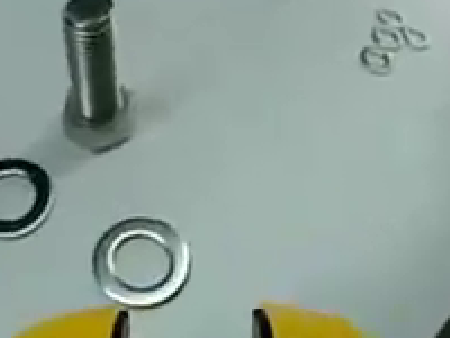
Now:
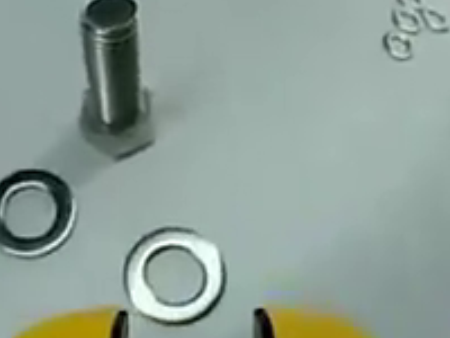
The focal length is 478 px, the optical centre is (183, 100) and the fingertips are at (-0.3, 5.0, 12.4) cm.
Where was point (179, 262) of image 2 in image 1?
[146, 250]
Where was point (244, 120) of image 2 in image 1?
[220, 124]
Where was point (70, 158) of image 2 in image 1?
[52, 151]
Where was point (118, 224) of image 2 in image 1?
[92, 212]
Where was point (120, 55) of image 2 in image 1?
[97, 48]
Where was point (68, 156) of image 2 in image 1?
[50, 148]
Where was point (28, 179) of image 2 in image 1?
[10, 167]
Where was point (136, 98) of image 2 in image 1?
[113, 93]
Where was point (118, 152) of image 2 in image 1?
[96, 146]
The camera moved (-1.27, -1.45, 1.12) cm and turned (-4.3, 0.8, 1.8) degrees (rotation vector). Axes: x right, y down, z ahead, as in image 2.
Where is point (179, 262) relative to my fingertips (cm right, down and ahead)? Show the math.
In image 1: (146, 250)
Lens distortion: small
Without the rotation = (146, 250) rotated by (4.3, -0.8, -1.8) degrees = (144, 213)
Parallax in y = 213 − 262 = -49 px
Pixels from centre = 213 − 100 = 113 px
Depth = (focal length × move down − pixels from centre × move ahead) ÷ parallax = (478 × (-1.45) − 113 × 1.12) ÷ (-49) = (-693.1 − 126.56) ÷ (-49) = -819.66 ÷ (-49) = 16.7 cm
Right of the camera ≈ -0.2 cm
Down from the camera ≈ 5.9 cm
From the fingertips = (right, down, depth) − fingertips = (-0.2, 5.9, 16.7) − (-0.3, 5.0, 12.4) = (0.1, 0.9, 4.3) cm
Would the fingertips close on that exact spot? no
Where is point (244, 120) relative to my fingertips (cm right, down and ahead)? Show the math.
In image 1: (220, 124)
Lens distortion: small
Without the rotation = (220, 124) rotated by (4.3, -0.8, -1.8) degrees = (213, 87)
Parallax in y = 87 − 120 = -33 px
Pixels from centre = 87 − 100 = -13 px
Depth = (focal length × move down − pixels from centre × move ahead) ÷ parallax = (478 × (-1.45) − (-13) × 1.12) ÷ (-33) = (-693.1 − (-14.56)) ÷ (-33) = -678.54 ÷ (-33) = 20.6 cm
Right of the camera = (x − centre x) × depth ÷ focal length = (244 − 183) × 20.6 ÷ 478 = 2.6 cm
Down from the camera = (y − centre y) × depth ÷ focal length = (120 − 100) × 20.6 ÷ 478 = 0.9 cm
From the fingertips = (right, down, depth) − fingertips = (2.6, 0.9, 20.6) − (-0.3, 5.0, 12.4) = (2.9, -4.1, 8.2) cm
Would the fingertips close on that exact spot? no
